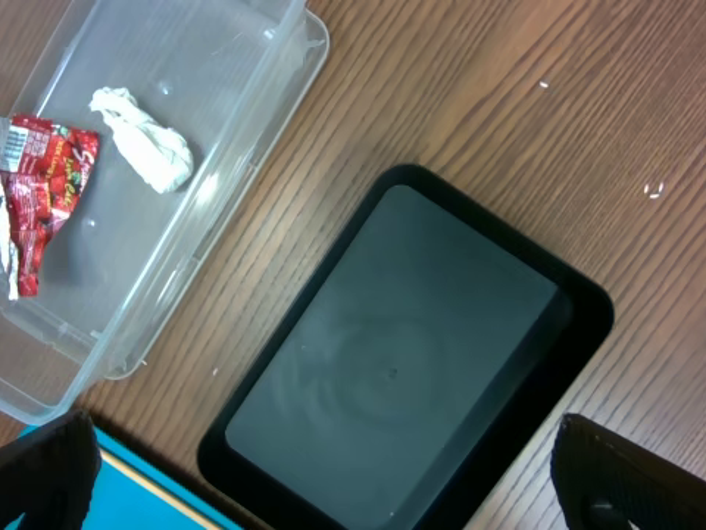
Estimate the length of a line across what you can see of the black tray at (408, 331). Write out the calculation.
Physical size ~ 20.4 cm
Edge pixels: (291, 308), (513, 459)
Apparent size = sqrt((513 - 291)**2 + (459 - 308)**2) = 268 px
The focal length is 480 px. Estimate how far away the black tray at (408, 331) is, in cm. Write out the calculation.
Distance from the camera = focal length * physical size / apparent size = 480 * 20.4 / 268 = 36.5 cm
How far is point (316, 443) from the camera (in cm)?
37.4
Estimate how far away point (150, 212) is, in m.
0.37
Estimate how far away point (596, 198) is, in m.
0.35
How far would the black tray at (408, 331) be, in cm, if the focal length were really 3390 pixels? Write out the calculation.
Distance from the camera = focal length * physical size / apparent size = 3390 * 20.4 / 268 = 258.0 cm
